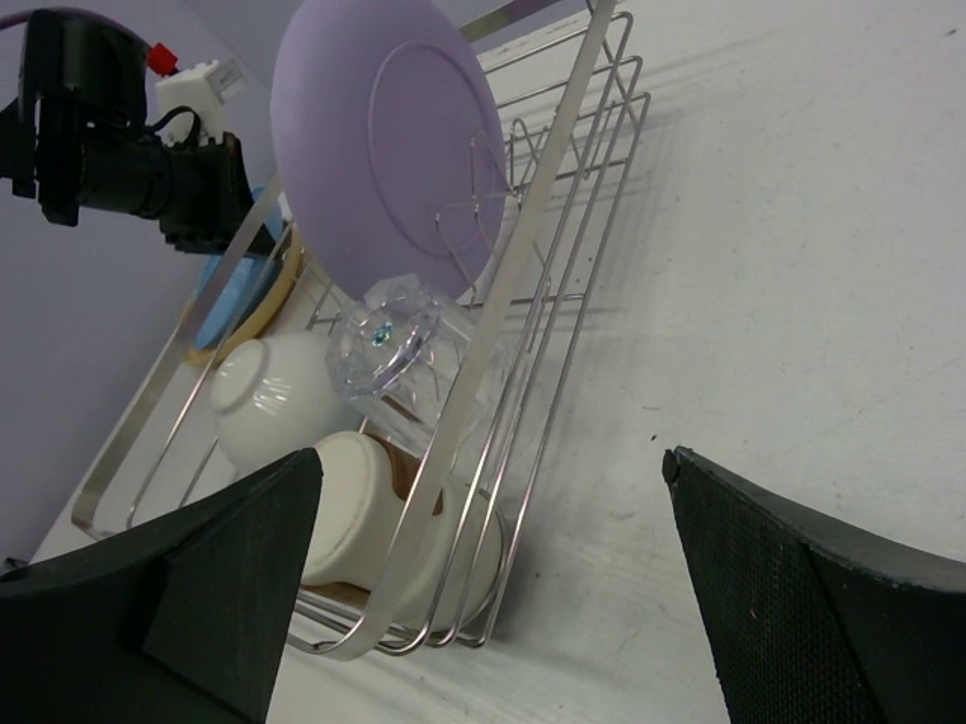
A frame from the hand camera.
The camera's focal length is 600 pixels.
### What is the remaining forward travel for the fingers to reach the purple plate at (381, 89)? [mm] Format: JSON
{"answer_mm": 228}

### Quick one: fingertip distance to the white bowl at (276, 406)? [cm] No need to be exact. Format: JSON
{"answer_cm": 26}

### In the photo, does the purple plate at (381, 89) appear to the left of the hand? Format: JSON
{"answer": true}

